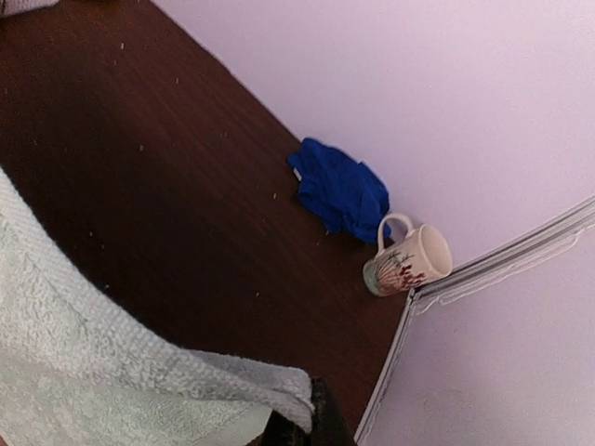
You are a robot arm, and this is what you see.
Input: Could you estimate how much farther the spot at 476,293 is from the camera than the spot at 184,235 (millimetres)? Roughly is fine. Spell it out.
Output: One hundred fifty-one millimetres.
Input: Note to self: check how much farther the spot at 507,63 is from the camera than the spot at 97,255. (Unit: millimetres) Roughly is fine. Spell it out.
Output: Fifty-eight millimetres.
Input: Depth of the spot at 144,28 from the viewer (millimetres)? Roughly is fine. Spell it out.
Output: Five hundred seventeen millimetres.
